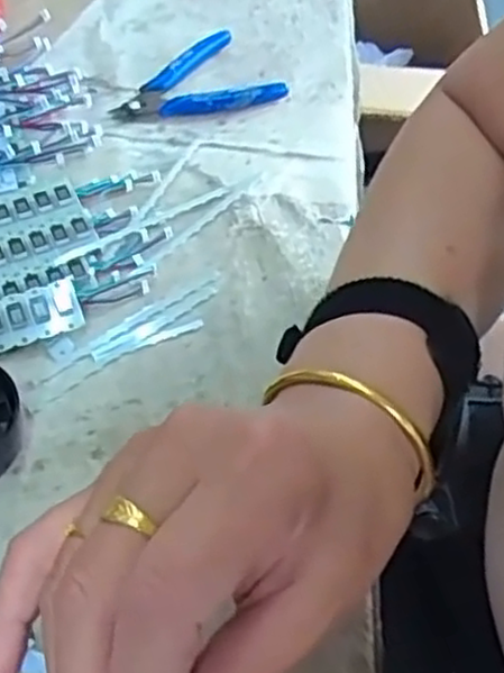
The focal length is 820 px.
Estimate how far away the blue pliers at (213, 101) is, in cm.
56.9
